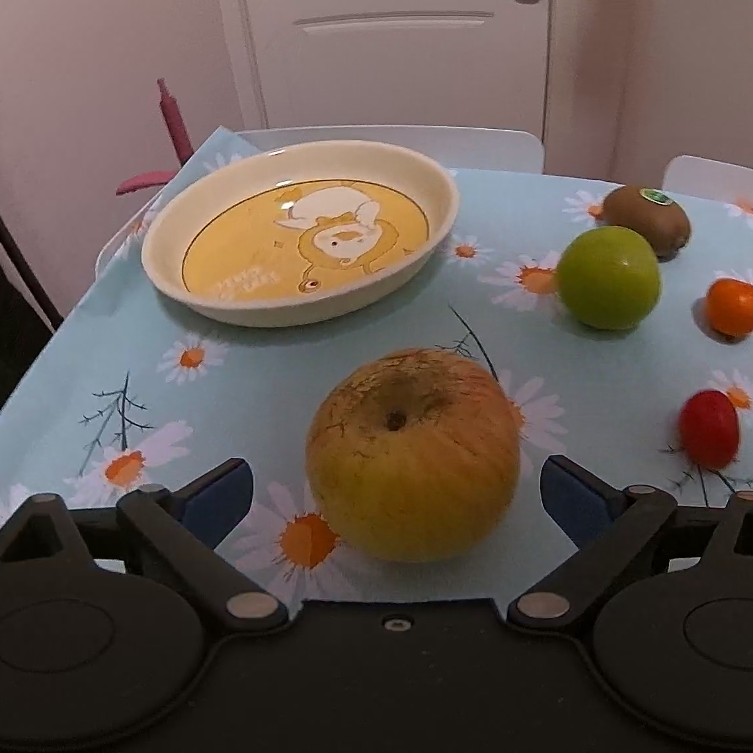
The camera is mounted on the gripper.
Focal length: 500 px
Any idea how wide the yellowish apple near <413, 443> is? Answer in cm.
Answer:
Roughly 6.6 cm.
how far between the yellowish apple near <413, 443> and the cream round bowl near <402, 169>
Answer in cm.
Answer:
Roughly 25.6 cm.
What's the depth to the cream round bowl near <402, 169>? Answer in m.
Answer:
Roughly 0.340 m.
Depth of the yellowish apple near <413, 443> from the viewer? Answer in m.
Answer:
Roughly 0.137 m.
